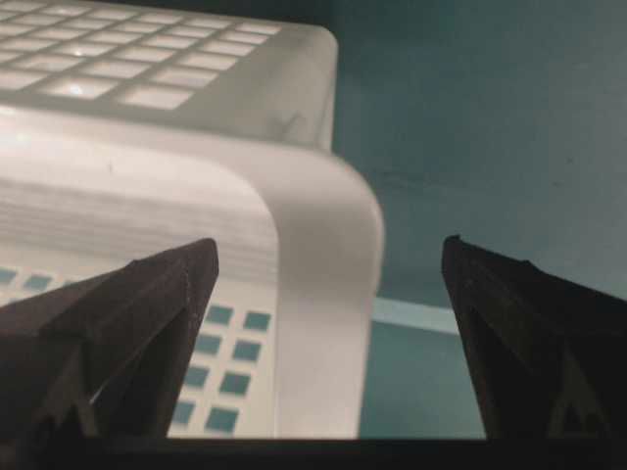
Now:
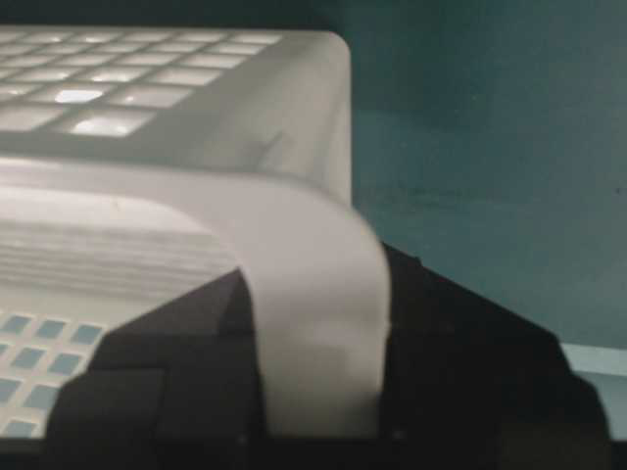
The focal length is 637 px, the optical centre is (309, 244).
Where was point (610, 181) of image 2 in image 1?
[548, 181]
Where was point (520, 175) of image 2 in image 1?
[475, 170]
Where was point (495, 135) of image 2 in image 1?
[456, 134]
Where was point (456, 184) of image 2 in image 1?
[420, 174]
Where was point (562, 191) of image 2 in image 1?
[508, 186]
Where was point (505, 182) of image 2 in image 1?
[461, 175]
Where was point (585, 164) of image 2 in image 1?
[529, 165]
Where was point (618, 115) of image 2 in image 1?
[559, 125]
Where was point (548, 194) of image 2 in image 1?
[496, 188]
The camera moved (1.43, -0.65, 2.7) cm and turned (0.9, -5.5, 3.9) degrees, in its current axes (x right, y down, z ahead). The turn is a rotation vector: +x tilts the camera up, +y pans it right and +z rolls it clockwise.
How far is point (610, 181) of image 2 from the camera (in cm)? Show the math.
Same point in image 1: (548, 181)
Lens distortion: small
With the camera's turn undone = (548, 181) rotated by (-0.9, 5.5, -3.9) degrees = (615, 170)
Disparity in y = 170 - 181 = -11 px
Pixels from centre = 170 - 244 = -74 px
Depth = (focal length · move down - pixels from centre · move ahead) / disparity = (637 · (-0.65) - (-74) · 2.7) / (-11) = (-414.05 - (-199.8)) / (-11) = -214.25 / (-11) = 19.5 cm
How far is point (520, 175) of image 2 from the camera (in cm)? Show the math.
Same point in image 1: (475, 170)
Lens distortion: small
With the camera's turn undone = (475, 170) rotated by (-0.9, 5.5, -3.9) degrees = (536, 165)
Disparity in x = 536 - 520 = 16 px
Pixels from centre = 536 - 309 = 227 px
Depth = (focal length · move right - pixels from centre · move ahead) / disparity = (637 · 1.43 - 227 · 2.7) / 16 = (910.91 - 612.9) / 16 = 298.01 / 16 = 18.6 cm
